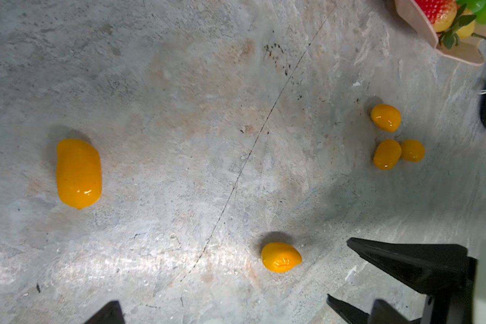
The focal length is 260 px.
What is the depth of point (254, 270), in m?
0.245
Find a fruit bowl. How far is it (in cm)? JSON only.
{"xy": [466, 52], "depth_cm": 27.6}
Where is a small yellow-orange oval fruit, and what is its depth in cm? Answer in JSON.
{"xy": [78, 158], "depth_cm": 15.5}
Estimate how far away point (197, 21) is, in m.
0.197
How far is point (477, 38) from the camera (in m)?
0.292
